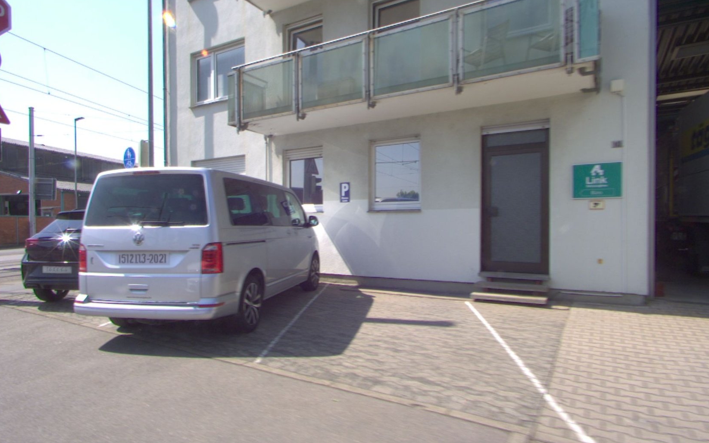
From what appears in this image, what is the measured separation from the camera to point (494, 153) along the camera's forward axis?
24.8ft

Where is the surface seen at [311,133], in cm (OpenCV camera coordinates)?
(-94, -186, 928)

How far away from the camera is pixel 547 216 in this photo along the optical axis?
7176 mm

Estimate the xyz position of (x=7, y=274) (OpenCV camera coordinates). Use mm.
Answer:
(-9766, 1439, 11446)

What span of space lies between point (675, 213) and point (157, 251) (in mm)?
12908

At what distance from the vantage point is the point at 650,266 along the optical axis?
21.0 feet

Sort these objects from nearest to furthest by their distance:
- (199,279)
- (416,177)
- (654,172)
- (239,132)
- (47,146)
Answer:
(199,279) < (654,172) < (416,177) < (239,132) < (47,146)

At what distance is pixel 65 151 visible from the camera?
40.2 m

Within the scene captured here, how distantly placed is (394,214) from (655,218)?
413 centimetres

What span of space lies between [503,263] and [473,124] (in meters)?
2.40

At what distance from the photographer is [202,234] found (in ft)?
14.4

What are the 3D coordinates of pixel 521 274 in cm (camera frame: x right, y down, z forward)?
(282, 86, 730)

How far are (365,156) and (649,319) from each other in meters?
5.29

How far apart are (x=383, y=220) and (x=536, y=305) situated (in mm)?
3142

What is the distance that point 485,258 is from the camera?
25.0ft

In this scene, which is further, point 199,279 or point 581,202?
point 581,202

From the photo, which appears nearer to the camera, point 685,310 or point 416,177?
point 685,310

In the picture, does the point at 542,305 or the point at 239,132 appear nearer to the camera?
the point at 542,305

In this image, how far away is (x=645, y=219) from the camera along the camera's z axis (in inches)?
252

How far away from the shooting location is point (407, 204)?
834 cm

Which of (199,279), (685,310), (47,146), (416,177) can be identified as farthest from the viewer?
(47,146)

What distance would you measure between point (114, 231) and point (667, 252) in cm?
1503

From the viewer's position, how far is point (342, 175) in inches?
351
